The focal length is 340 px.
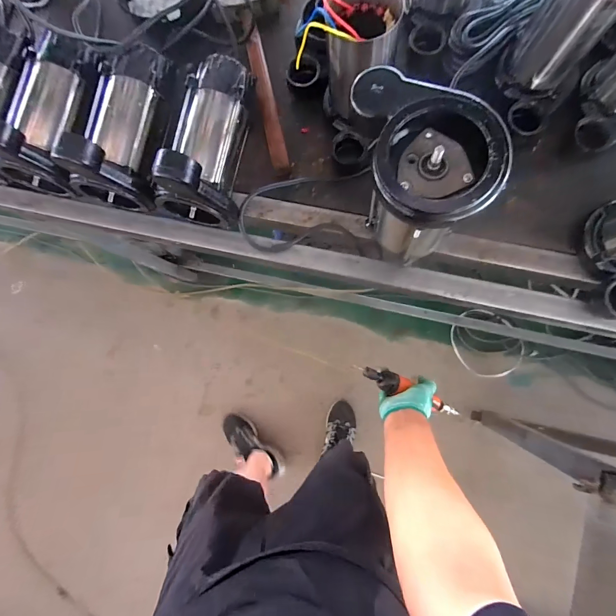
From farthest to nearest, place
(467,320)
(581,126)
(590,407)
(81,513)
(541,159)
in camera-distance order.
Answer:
(81,513) → (590,407) → (467,320) → (541,159) → (581,126)

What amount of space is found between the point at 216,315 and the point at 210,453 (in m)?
0.562

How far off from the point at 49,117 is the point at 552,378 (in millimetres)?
1567

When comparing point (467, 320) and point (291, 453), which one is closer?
point (467, 320)

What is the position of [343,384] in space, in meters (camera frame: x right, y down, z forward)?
(0.131, 0.281, 1.239)

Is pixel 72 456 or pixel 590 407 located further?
pixel 72 456

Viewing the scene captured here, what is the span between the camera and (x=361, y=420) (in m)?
1.213

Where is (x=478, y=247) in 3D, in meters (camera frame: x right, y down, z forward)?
(0.264, -0.094, 0.522)

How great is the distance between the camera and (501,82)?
1.661 ft

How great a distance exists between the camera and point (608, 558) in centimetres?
59.8

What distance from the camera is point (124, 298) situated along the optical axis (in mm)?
1426

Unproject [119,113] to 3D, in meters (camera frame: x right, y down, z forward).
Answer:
(-0.283, -0.293, 0.506)

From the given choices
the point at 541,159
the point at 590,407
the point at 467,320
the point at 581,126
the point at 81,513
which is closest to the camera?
the point at 581,126

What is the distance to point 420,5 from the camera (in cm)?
52.2

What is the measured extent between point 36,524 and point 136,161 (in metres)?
1.671

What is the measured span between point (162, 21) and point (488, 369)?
1.337 metres

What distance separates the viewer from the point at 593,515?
0.634 meters

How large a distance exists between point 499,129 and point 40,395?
187.6cm

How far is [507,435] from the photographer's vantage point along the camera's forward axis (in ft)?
3.161

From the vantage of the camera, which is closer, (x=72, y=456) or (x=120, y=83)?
(x=120, y=83)

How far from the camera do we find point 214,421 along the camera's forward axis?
1352 millimetres

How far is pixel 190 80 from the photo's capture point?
1.589ft

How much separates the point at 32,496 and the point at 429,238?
6.124ft
